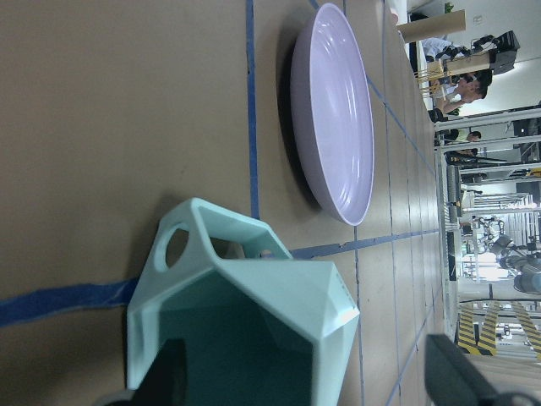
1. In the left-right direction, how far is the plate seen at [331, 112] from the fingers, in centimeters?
4.5 cm right.
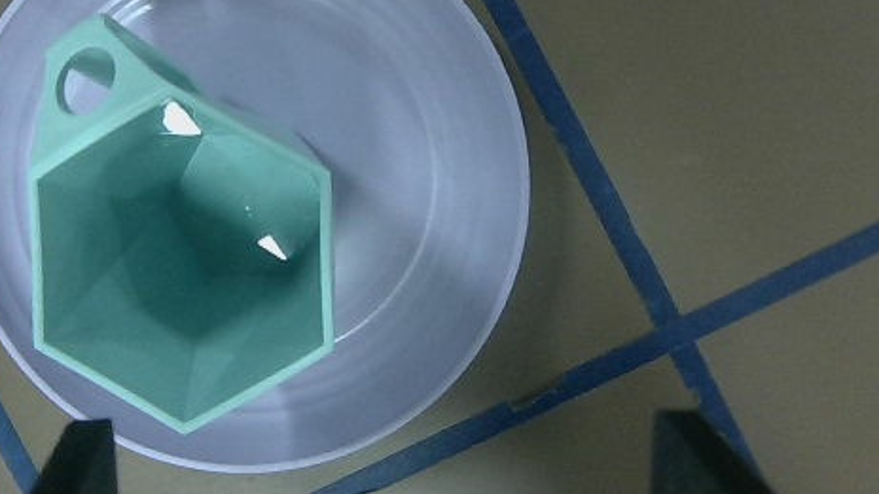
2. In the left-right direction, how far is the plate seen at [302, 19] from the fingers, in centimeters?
1.7 cm left.
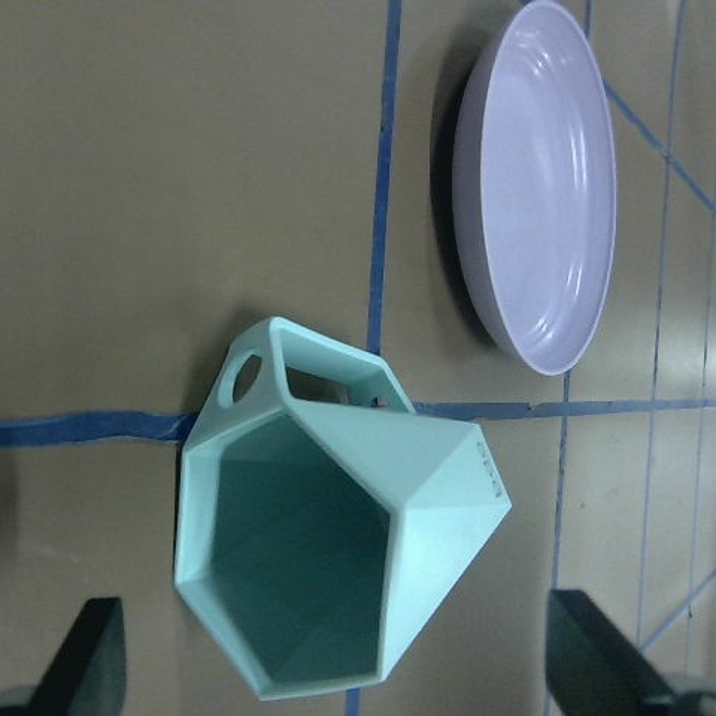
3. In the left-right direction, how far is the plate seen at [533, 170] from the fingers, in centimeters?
13.7 cm right.
